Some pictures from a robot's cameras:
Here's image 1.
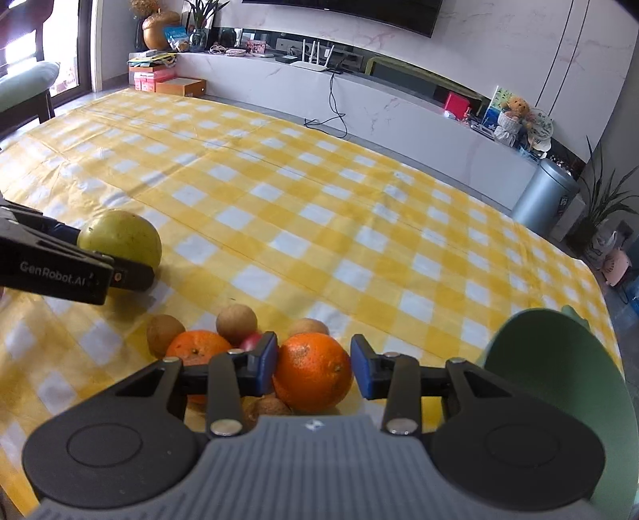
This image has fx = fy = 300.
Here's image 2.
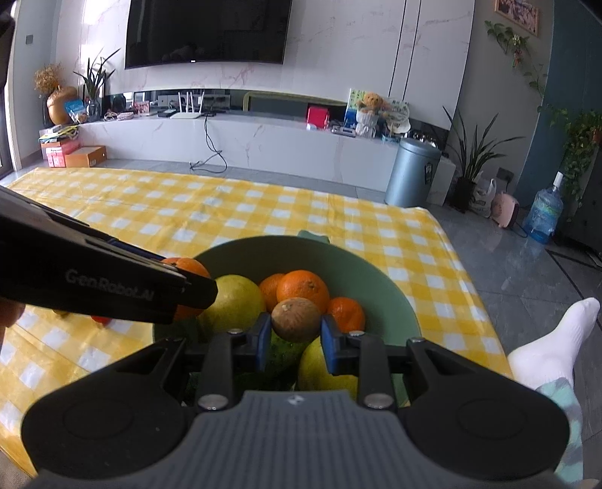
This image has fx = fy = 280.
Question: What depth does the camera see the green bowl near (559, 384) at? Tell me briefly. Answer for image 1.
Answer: It's 6.7 inches away.

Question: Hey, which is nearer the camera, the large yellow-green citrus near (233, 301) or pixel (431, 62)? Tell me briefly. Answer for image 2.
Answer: The large yellow-green citrus near (233, 301) is nearer.

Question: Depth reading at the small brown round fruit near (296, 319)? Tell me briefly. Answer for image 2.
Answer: It's about 5.3 inches away.

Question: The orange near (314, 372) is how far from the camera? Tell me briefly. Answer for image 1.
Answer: I'd estimate 5.1 inches.

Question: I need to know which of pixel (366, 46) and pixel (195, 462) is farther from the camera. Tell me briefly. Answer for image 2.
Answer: The farther one is pixel (366, 46).

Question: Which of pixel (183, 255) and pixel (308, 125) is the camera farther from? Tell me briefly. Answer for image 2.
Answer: Looks like pixel (308, 125).

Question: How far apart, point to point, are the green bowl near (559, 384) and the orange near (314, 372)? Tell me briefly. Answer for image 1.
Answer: Straight line: 8.3 inches.

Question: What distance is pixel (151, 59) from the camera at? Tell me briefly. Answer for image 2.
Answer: Its depth is about 55.9 inches.

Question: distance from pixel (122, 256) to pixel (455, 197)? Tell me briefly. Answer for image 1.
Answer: Somewhere around 16.6 inches.

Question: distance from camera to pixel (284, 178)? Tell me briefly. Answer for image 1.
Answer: Roughly 13.3 inches from the viewpoint.

